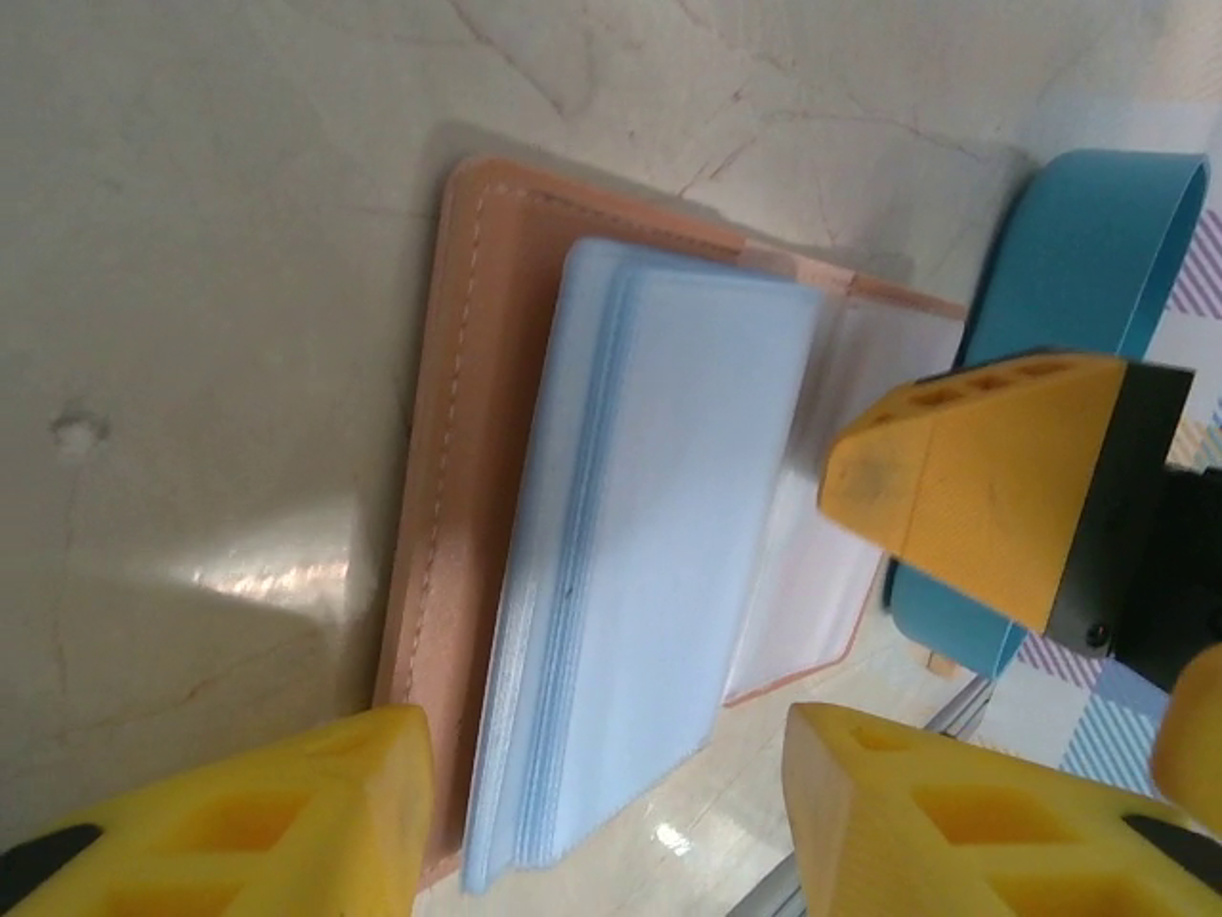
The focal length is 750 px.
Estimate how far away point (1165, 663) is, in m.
0.149
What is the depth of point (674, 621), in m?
0.128
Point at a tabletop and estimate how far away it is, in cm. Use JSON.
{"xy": [210, 287], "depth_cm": 6.7}
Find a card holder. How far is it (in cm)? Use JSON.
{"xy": [631, 554], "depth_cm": 11.0}
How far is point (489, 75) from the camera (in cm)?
8.2
